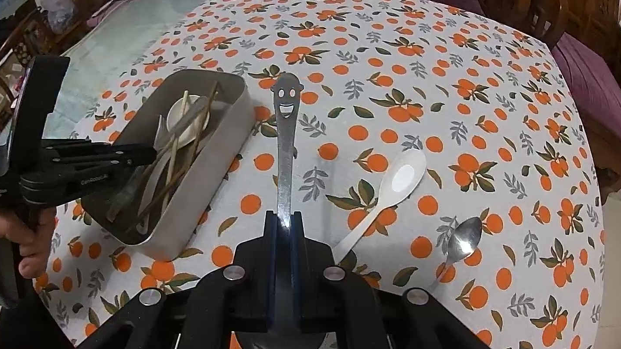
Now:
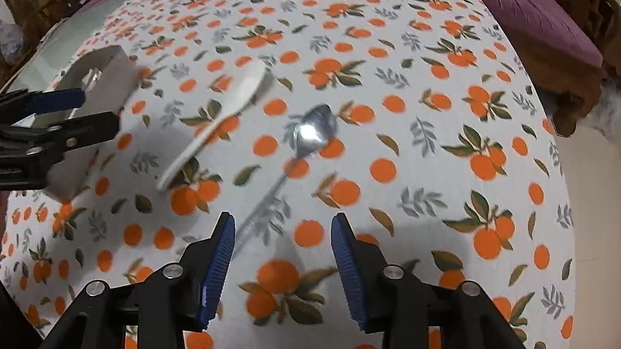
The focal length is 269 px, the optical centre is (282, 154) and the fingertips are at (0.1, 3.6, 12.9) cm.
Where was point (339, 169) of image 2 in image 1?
[476, 276]
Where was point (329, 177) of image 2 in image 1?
[469, 282]
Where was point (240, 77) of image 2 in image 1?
[391, 158]
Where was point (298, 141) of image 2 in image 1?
[452, 249]
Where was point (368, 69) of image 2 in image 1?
[499, 173]
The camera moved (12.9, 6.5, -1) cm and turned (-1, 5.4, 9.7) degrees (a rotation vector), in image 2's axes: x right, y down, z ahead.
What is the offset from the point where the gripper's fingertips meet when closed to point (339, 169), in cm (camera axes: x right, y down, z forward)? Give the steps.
In image 1: (476, 276)
Lens distortion: too large to triangulate
Depth by eye ≈ 20.3 cm
Right of the camera = (x - centre x) · depth / focal length = (339 - 282) · 20.3 / 269 = 4.3 cm
Down from the camera = (y - centre y) · depth / focal length = (169 - 154) · 20.3 / 269 = 1.1 cm
From the fingertips = (right, down, depth) - fingertips = (4.3, 1.1, 20.3) - (0.1, 3.6, 12.9) = (4.2, -2.5, 7.4) cm
Between the fingers? no
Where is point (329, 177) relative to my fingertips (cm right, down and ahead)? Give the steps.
In image 1: (469, 282)
Lens distortion: too large to triangulate
Depth by eye ≈ 20.1 cm
Right of the camera = (x - centre x) · depth / focal length = (329 - 282) · 20.1 / 269 = 3.5 cm
Down from the camera = (y - centre y) · depth / focal length = (177 - 154) · 20.1 / 269 = 1.7 cm
From the fingertips = (right, down, depth) - fingertips = (3.5, 1.7, 20.1) - (0.1, 3.6, 12.9) = (3.4, -1.9, 7.2) cm
Between the fingers? no
